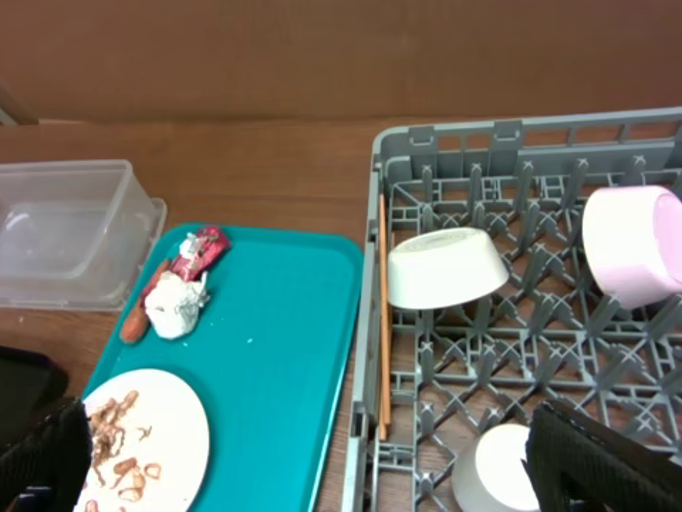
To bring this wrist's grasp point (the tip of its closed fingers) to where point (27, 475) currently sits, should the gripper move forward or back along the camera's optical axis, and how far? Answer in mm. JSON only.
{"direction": "back", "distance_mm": 23}

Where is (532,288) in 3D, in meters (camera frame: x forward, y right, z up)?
(0.501, 0.200, -0.034)

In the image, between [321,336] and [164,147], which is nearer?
[321,336]

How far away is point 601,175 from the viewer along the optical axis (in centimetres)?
54.8

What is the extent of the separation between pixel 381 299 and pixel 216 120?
19.14 inches

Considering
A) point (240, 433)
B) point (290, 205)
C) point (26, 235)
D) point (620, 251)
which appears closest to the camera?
point (620, 251)

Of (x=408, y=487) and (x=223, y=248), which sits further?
(x=223, y=248)

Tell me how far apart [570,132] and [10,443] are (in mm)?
569

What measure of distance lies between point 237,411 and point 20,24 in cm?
70.5

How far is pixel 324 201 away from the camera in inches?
25.29

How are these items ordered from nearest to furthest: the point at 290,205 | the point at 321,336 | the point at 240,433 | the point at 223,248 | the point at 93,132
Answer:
the point at 240,433
the point at 321,336
the point at 223,248
the point at 290,205
the point at 93,132

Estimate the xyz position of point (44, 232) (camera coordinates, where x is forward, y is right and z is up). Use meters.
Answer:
(0.703, -0.476, 0.038)

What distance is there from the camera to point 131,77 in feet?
2.445

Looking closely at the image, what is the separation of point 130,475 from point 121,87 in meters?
0.625

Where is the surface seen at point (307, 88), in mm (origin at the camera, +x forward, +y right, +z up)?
(691, -51, 251)

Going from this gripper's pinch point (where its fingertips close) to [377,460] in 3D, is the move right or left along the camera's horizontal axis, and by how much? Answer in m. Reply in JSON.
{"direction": "right", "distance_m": 0.041}

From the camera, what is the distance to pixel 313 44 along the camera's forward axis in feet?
2.052

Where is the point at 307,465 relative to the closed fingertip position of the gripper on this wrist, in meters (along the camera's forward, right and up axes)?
(0.364, -0.027, -0.175)

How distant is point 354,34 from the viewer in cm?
60.2

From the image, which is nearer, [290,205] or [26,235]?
[290,205]

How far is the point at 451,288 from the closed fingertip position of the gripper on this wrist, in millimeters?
336

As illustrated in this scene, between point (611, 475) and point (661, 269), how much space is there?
0.396 metres

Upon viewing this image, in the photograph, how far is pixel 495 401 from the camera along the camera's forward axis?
0.461 m

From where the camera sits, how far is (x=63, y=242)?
2.246 feet

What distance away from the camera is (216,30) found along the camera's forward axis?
63.7 cm

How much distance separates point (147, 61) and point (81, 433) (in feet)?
2.469

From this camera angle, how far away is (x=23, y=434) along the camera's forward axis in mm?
71
